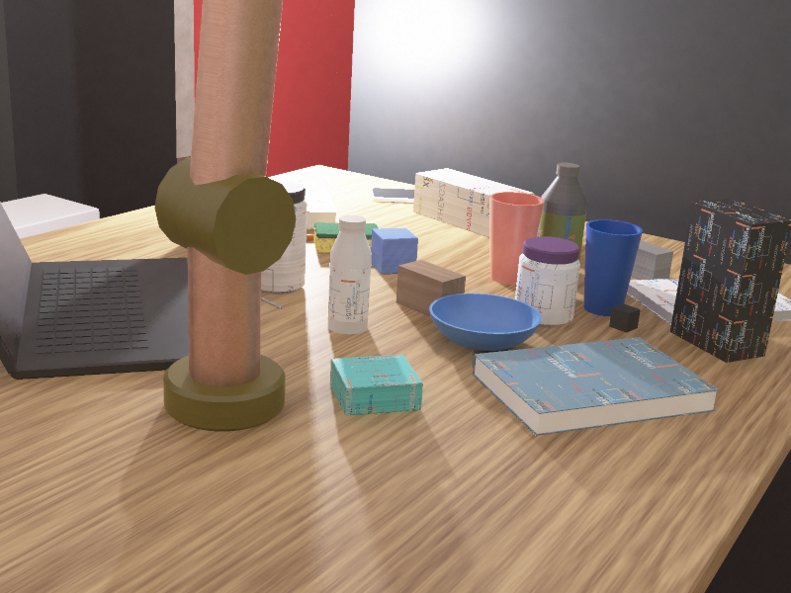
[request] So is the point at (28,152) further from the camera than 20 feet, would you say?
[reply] no
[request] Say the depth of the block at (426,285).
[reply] 3.9 feet
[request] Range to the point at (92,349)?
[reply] 3.3 feet
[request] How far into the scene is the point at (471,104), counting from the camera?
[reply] 6.0 feet
